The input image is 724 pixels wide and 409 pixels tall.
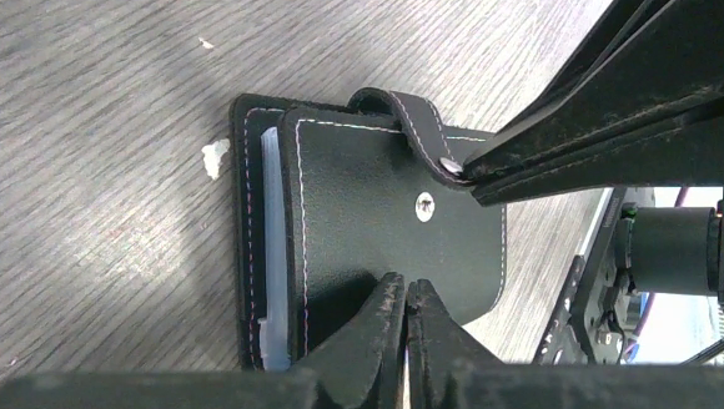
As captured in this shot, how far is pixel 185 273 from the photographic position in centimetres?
13.0

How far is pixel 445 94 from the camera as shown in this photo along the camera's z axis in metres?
0.216

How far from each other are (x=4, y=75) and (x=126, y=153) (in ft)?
0.083

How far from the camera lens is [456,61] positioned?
0.223 meters

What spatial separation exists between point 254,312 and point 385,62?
97mm

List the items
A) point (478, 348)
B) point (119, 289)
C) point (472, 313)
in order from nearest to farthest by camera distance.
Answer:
1. point (478, 348)
2. point (119, 289)
3. point (472, 313)

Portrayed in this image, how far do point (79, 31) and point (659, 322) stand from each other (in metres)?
0.527

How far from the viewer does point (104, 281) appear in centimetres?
11.6

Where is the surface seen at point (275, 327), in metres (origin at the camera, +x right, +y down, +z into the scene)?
(-0.021, 0.030, 0.133)

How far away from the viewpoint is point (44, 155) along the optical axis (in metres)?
0.109

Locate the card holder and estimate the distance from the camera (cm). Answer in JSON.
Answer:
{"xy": [377, 218], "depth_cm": 14.5}

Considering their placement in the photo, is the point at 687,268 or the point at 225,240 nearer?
the point at 225,240

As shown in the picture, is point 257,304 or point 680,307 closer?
point 257,304

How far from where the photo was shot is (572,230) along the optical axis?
324 millimetres

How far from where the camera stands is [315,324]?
0.422 ft

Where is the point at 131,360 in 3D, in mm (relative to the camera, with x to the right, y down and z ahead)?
(-49, 34, 120)

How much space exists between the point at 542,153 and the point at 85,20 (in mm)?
101

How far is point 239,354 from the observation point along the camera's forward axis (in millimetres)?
140

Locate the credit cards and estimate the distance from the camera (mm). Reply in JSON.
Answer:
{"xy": [272, 246], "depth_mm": 132}
